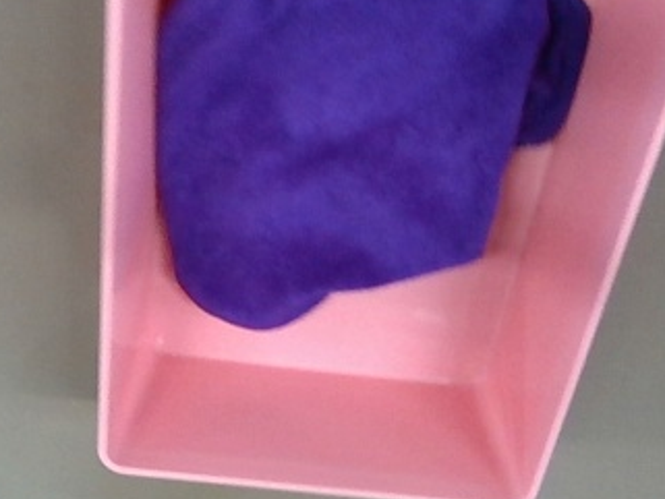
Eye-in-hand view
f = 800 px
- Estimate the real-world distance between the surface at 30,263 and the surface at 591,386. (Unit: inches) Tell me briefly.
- From the surface at 30,263 to the surface at 591,386 it is 14 in.
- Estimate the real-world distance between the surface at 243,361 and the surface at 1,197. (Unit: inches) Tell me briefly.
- From the surface at 243,361 to the surface at 1,197 it is 7 in.
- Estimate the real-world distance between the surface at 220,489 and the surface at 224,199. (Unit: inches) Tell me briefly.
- From the surface at 220,489 to the surface at 224,199 it is 9 in.
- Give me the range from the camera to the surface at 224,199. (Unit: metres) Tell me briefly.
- From the lens, the surface at 224,199 is about 0.46 m away.
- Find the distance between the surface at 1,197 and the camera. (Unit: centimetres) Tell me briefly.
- The camera sees the surface at 1,197 at a depth of 46 cm.
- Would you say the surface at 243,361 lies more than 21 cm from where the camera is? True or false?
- true
